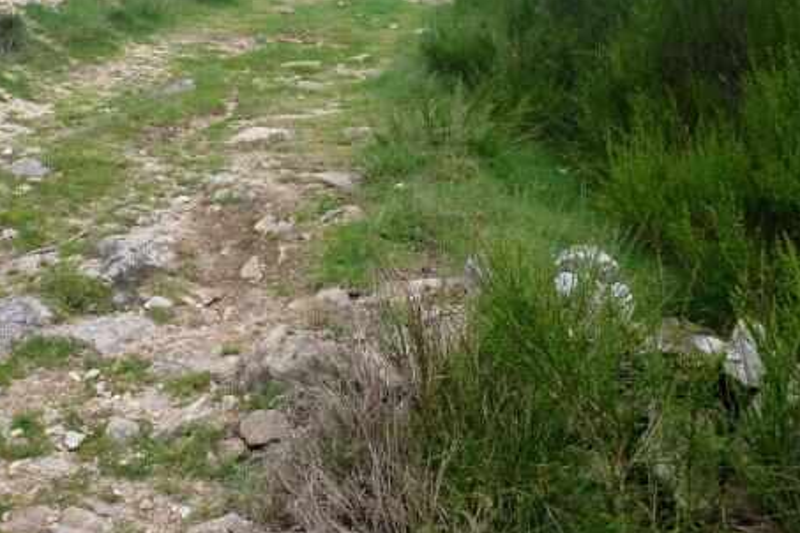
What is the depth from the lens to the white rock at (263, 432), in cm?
284.0
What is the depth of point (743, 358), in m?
2.246
